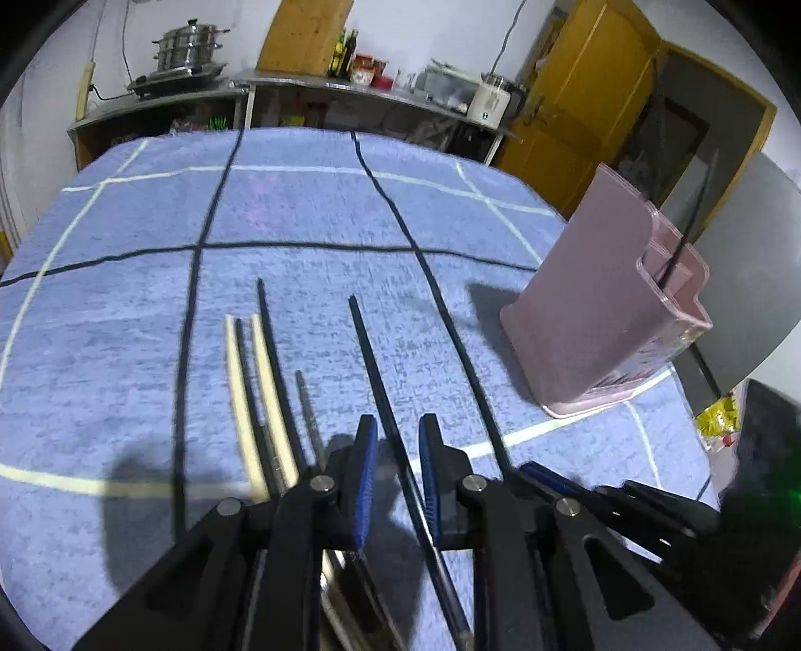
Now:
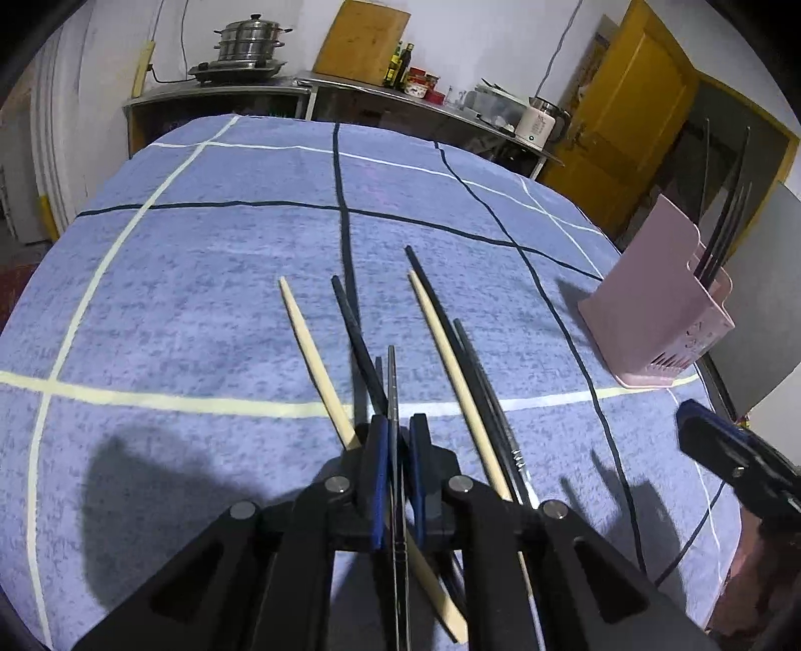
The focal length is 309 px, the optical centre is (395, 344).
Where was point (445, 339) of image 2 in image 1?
[275, 401]
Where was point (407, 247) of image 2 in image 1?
[259, 280]
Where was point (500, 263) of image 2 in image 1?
[387, 278]
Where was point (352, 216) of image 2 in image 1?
[206, 253]
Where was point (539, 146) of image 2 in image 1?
[494, 124]
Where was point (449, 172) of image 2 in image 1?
[360, 166]
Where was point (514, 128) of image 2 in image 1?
[467, 107]
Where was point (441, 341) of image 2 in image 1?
[270, 404]
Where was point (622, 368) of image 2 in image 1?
[552, 397]
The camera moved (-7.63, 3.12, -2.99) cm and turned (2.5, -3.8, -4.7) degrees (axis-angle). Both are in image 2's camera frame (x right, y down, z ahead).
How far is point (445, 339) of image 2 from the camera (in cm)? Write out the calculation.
Same point in image 1: (275, 401)
Lens distortion: too large to triangulate
Depth ≈ 16.7 cm
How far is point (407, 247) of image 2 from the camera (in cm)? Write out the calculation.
Same point in image 1: (259, 280)
Lens distortion: too large to triangulate
Depth ≈ 21.2 cm
